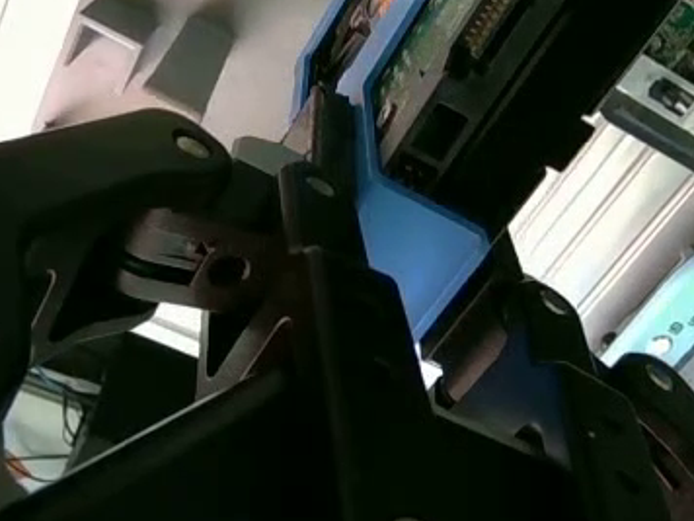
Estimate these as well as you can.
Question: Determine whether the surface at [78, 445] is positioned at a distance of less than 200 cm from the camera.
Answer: yes

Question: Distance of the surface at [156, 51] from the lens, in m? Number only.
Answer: 0.458

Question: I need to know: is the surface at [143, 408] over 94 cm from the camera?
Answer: yes

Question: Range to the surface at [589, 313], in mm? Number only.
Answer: 575

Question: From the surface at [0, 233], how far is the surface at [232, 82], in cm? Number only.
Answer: 40.4

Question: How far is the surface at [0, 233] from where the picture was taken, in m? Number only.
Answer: 0.080

